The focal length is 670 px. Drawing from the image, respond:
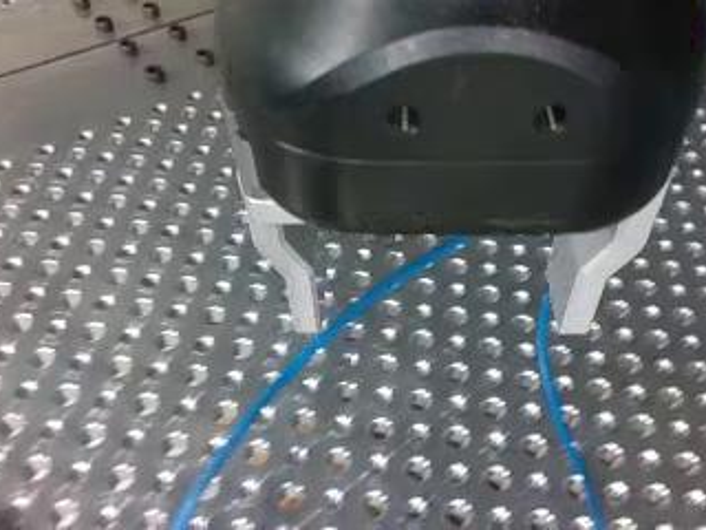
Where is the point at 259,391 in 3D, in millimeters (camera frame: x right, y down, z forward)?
(-35, 47, 251)

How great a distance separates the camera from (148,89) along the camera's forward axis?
1.206 feet

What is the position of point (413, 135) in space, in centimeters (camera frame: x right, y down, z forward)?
(0.7, -1.5, 7.9)

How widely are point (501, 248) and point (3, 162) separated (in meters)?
0.236

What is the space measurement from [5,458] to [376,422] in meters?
0.126

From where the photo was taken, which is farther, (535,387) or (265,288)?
(265,288)

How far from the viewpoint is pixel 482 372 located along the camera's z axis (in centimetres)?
26.1

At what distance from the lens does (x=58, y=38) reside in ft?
1.290

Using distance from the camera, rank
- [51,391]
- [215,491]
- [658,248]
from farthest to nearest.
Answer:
[658,248] → [51,391] → [215,491]

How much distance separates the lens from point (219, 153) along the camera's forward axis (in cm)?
33.8

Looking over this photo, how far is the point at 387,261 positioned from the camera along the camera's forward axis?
0.298 meters

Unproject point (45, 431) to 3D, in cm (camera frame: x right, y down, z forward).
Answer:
(-10.6, 5.8, 23.8)

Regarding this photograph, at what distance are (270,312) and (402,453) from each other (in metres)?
0.080

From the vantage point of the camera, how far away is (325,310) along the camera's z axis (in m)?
0.277

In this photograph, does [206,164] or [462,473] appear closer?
[462,473]

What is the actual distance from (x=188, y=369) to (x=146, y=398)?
1.8 cm

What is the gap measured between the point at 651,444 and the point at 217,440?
159mm

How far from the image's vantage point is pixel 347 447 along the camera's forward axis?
0.780ft

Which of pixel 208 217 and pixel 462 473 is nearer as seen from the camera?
pixel 462 473

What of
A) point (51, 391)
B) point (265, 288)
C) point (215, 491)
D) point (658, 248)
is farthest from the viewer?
point (658, 248)

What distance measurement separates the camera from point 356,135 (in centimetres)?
8.0

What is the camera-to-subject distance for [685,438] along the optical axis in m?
0.246

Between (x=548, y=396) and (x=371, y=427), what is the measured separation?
70 mm
